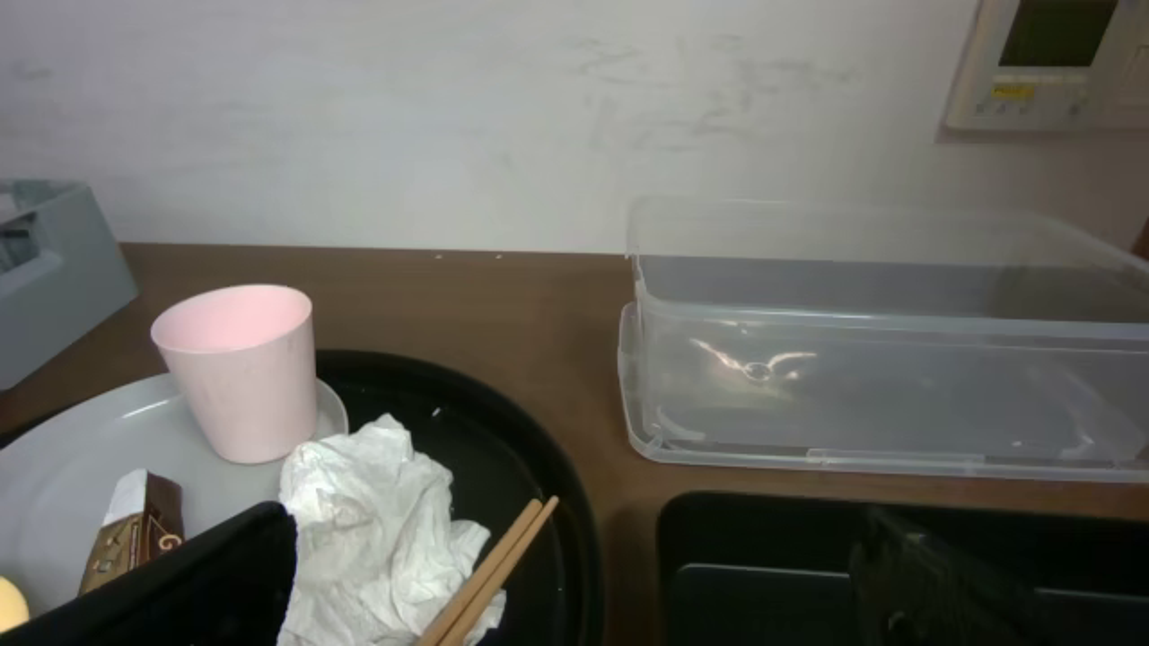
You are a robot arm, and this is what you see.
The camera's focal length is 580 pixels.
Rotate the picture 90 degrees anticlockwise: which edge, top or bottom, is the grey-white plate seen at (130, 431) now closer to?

bottom

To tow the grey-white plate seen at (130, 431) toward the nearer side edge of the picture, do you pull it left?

yes

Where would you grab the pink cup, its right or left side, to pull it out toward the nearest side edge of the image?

left

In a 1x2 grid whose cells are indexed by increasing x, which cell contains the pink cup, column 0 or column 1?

column 0

